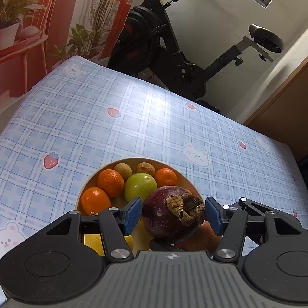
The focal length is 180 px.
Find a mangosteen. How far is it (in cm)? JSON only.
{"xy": [171, 217], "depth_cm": 13.8}
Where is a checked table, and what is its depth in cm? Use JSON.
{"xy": [128, 130], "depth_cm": 32.4}
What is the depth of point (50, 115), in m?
0.26
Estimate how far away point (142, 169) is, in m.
0.26
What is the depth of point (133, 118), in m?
0.35
